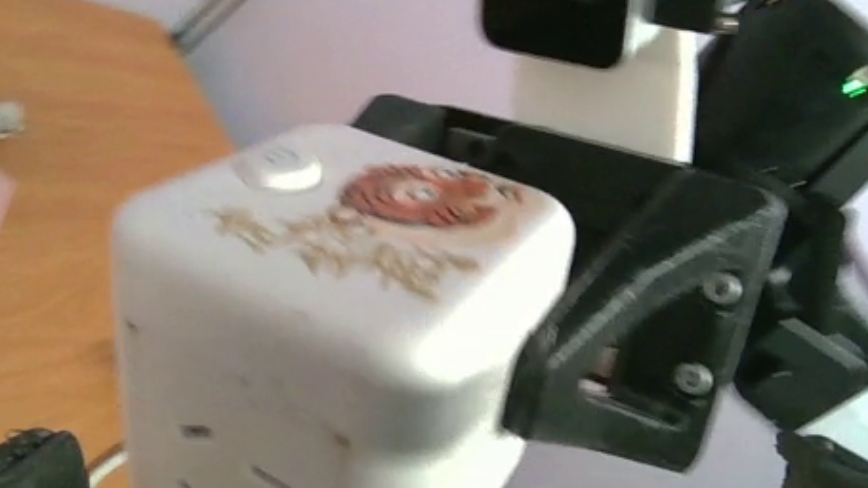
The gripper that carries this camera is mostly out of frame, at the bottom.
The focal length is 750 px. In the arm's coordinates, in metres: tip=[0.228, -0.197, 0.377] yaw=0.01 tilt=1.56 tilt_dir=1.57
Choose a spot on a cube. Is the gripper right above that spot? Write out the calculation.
Cube: pixel (321, 351)
Going straight down, the gripper lands at: (409, 482)
Gap right in the picture ~ -0.020 m
Gap up in the picture ~ 0.003 m
Picture right, in the arm's axes = (cos(yaw), sin(yaw)) = (cos(0.01), sin(0.01)) = (1.000, 0.010)
Picture up, in the arm's axes = (-sin(yaw), cos(yaw)) = (-0.010, 1.000)
Move = gap right * picture right + gap up * picture up = -0.020 * (1.000, 0.010) + 0.003 * (-0.010, 1.000) = (-0.020, 0.003) m
Target = tip + move = (0.228, -0.197) + (-0.020, 0.003) = (0.208, -0.194) m
Length of the move = sqrt((-0.020)**2 + 0.003**2) = 0.02022 m
Lined up (within 0.02 m)? 0.02022 >= 0.02, so no
